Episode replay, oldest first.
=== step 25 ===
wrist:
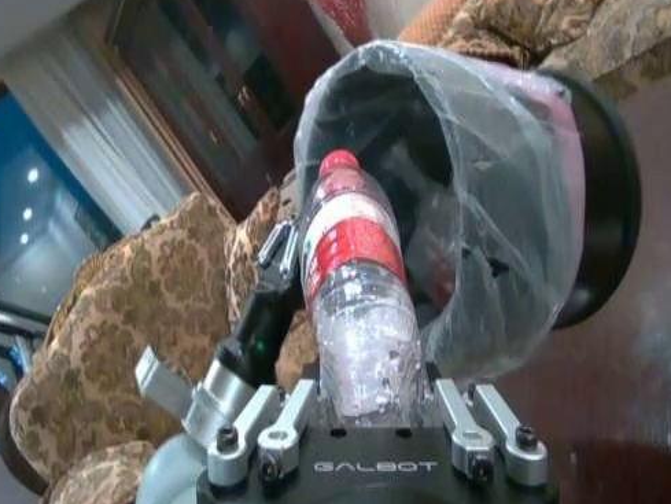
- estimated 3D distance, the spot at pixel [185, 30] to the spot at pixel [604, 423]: 3.05 metres
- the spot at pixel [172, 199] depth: 3.87 metres
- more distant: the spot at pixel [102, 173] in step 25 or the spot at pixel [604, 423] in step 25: The spot at pixel [102, 173] in step 25
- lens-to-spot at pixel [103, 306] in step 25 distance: 1.67 metres
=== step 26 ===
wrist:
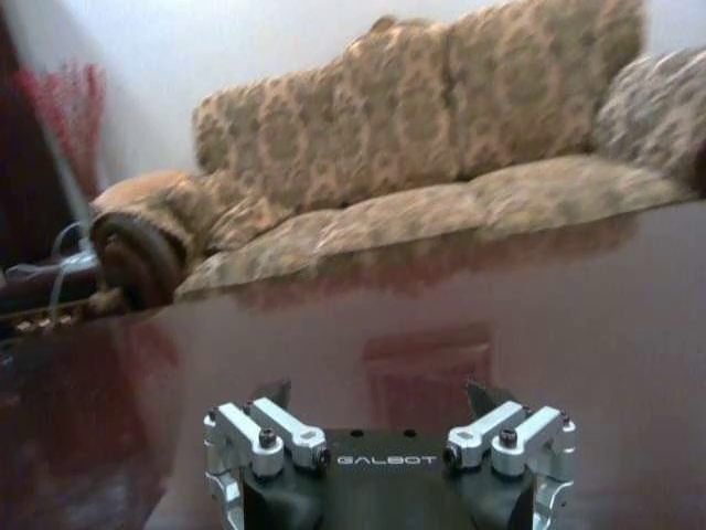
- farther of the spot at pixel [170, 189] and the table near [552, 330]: The spot at pixel [170, 189]
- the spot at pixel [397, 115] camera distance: 1.59 metres
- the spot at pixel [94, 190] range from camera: 2.11 metres
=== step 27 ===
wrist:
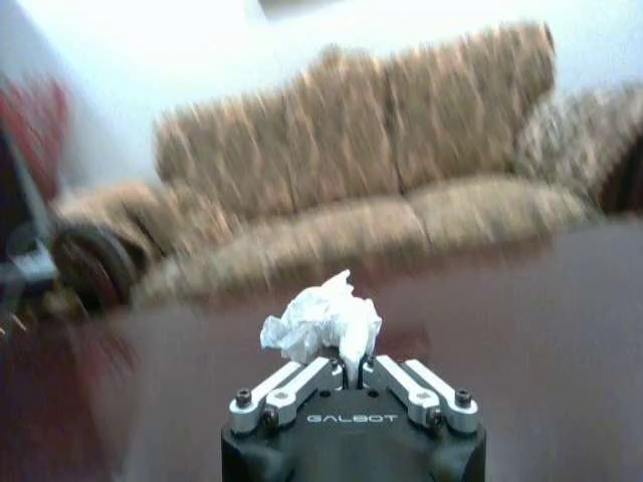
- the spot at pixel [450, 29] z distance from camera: 1.76 metres
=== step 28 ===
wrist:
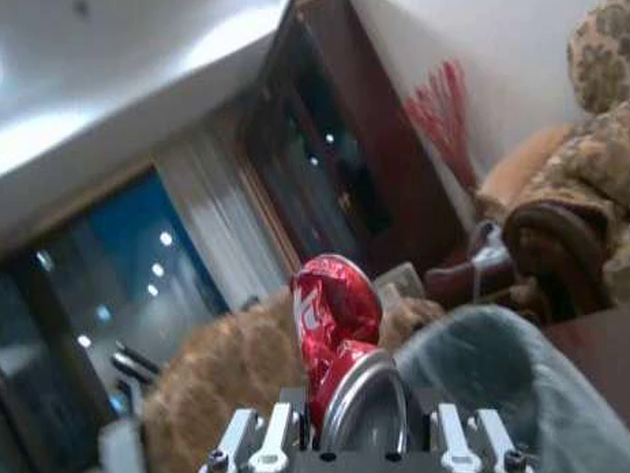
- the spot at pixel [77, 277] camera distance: 3.60 metres
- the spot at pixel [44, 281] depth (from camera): 3.50 metres
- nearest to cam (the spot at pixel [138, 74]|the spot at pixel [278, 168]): The spot at pixel [138, 74]
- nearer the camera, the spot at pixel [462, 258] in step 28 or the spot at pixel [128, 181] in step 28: The spot at pixel [462, 258] in step 28
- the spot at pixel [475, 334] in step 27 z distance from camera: 0.44 metres
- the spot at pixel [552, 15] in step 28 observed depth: 2.12 metres
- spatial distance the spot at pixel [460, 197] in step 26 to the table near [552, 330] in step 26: 0.91 metres
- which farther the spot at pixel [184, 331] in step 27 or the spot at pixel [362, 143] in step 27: The spot at pixel [362, 143] in step 27
